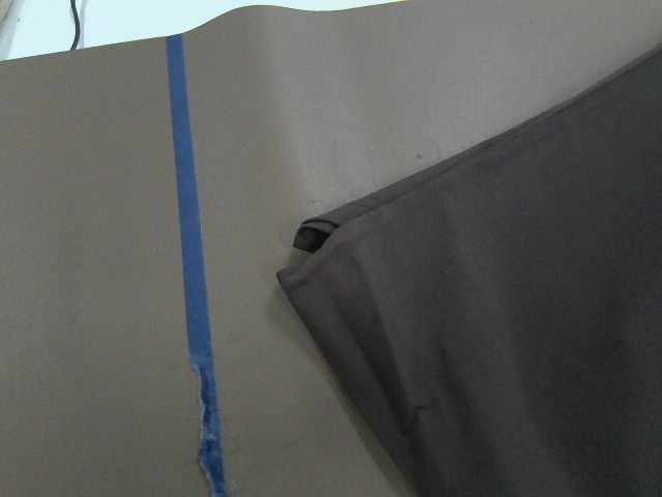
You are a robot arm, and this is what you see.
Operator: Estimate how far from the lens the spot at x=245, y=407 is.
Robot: 0.201m
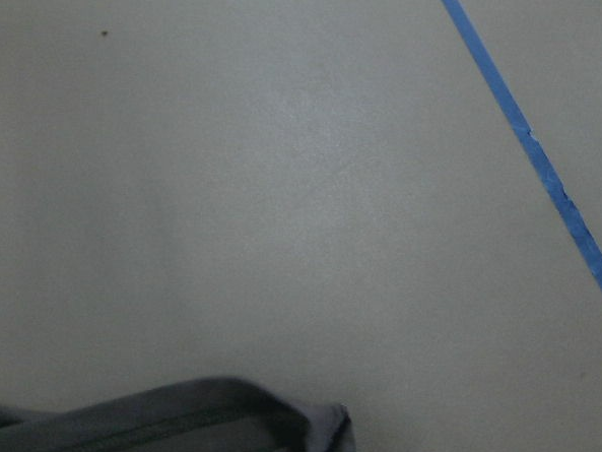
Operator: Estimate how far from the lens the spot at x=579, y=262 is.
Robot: 0.237m
